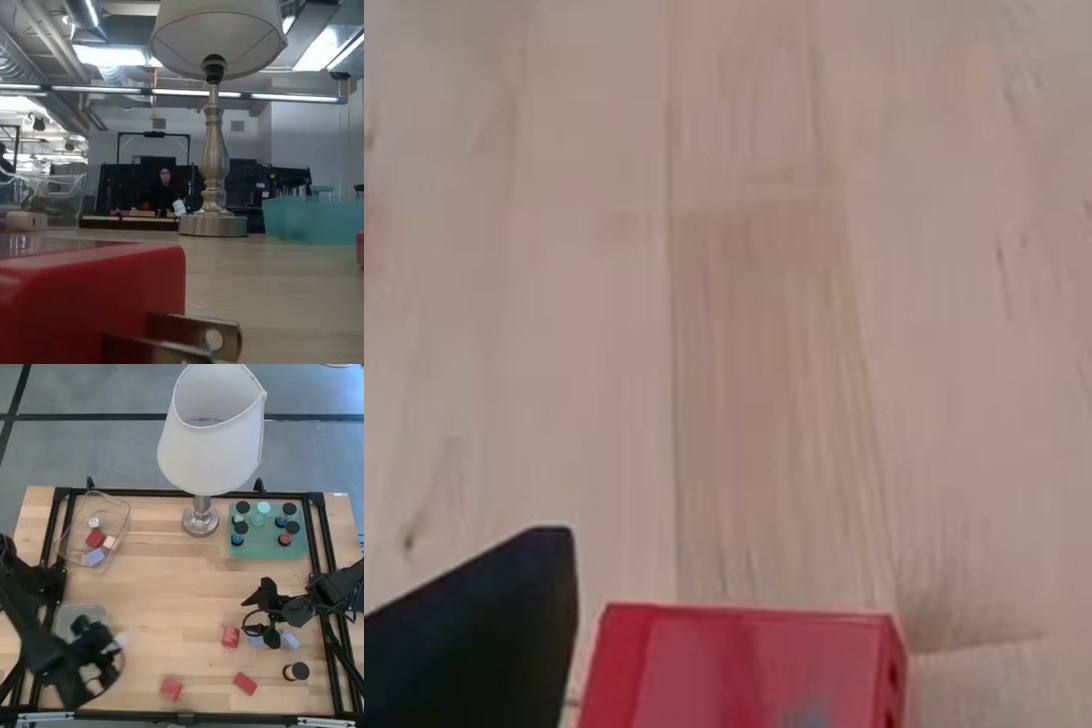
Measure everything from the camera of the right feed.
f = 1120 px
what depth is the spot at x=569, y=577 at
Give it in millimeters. 110 millimeters
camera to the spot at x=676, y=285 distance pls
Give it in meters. 0.291 meters
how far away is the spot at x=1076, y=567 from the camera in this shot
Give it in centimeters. 22.0 centimeters
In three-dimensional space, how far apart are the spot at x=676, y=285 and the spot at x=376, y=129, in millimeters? 129 millimeters
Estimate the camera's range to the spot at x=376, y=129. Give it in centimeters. 35.9 centimeters
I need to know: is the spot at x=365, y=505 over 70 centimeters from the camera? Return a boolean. false
